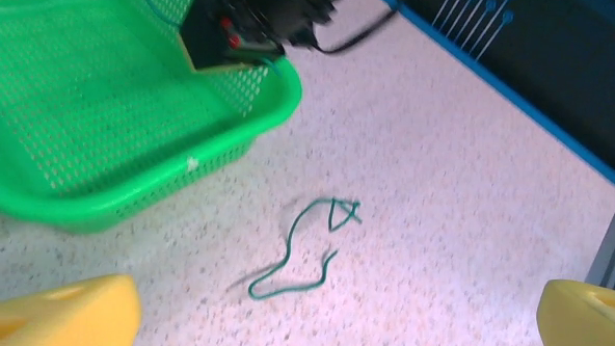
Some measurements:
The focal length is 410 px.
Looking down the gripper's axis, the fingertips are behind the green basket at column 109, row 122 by 299 mm.
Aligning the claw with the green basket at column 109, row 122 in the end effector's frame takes 230 mm to the left and 85 mm down.
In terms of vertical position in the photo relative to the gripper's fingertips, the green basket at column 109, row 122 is further up.
